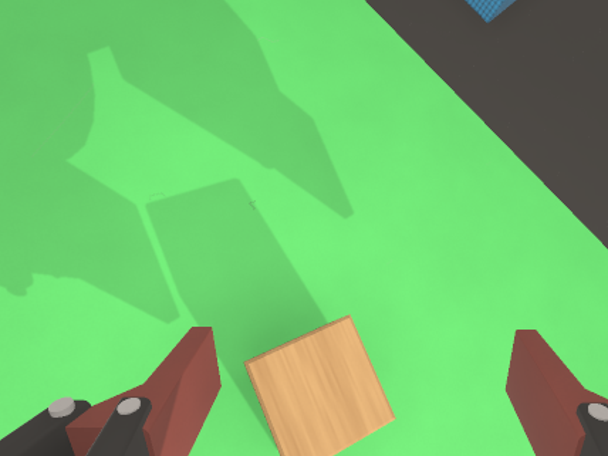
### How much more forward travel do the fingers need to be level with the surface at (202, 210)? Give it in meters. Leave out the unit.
0.048

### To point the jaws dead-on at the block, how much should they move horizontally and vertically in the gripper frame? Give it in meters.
left by 0.013 / down by 0.005

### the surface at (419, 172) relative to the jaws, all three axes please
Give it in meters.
right by 0.027 / up by 0.041 / forward by 0.088

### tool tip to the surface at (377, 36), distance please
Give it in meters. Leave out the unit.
0.165

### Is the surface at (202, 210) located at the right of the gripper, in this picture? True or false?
false

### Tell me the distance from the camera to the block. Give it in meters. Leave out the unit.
0.119

